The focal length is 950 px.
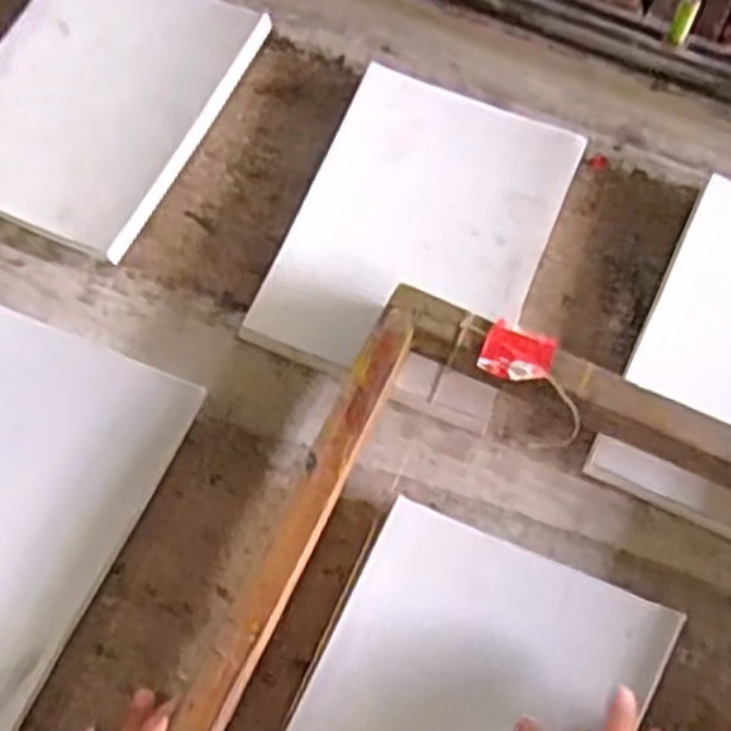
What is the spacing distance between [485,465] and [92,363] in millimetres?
297

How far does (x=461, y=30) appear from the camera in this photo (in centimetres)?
85.4

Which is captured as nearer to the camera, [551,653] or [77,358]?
[551,653]

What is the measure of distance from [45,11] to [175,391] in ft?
1.220

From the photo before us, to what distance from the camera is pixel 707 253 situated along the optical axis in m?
0.739

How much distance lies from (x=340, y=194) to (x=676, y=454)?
12.61 inches

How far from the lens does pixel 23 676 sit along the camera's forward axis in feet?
1.997

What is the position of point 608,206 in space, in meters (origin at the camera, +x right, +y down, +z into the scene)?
(0.194, -0.125, 0.782)

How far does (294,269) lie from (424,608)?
27.3cm

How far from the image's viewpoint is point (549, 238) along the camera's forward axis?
0.762 m

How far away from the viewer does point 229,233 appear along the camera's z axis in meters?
0.767

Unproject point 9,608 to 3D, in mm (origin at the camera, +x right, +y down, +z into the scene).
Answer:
(-240, 164, 626)

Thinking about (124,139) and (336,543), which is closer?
(336,543)

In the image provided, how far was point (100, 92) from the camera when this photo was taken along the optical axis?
0.803 meters

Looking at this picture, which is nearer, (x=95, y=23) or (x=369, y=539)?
(x=369, y=539)

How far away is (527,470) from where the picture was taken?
2.280ft

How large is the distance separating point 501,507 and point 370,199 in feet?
0.864

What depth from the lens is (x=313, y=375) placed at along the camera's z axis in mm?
717

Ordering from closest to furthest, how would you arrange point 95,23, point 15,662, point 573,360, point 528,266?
1. point 15,662
2. point 573,360
3. point 528,266
4. point 95,23

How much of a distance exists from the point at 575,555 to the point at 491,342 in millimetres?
162

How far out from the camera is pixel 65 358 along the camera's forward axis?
2.289 ft

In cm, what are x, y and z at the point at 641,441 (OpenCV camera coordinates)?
(18.8, 5.3, 65.3)

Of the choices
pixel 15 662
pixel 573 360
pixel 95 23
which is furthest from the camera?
pixel 95 23
